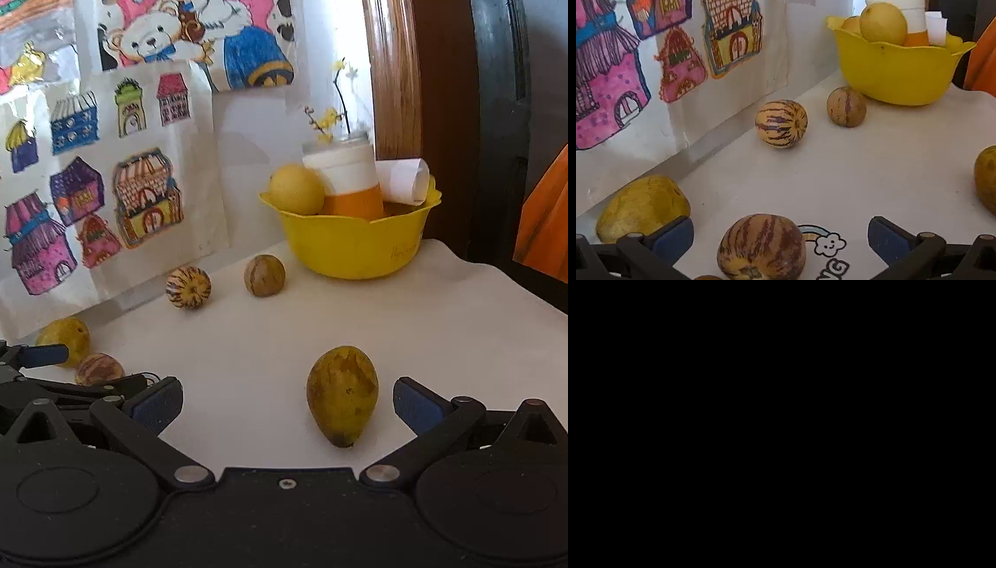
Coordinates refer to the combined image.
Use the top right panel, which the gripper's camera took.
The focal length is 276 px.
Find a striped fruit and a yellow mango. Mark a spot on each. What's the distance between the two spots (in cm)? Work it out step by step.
Striped fruit: pixel (762, 250), depth ≈ 14.2 cm
Yellow mango: pixel (642, 208), depth ≈ 15.9 cm
Gap in the image plane ≈ 8.1 cm
Depth gap = 15.9 − 14.2 = 1.7 cm
Distance = √(gap in the image plane² + depth gap²) = √(8.1² + 1.7²) = 8.3 cm
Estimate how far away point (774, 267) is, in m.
0.142
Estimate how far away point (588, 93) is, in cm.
15.2
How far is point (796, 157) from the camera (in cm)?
27.3
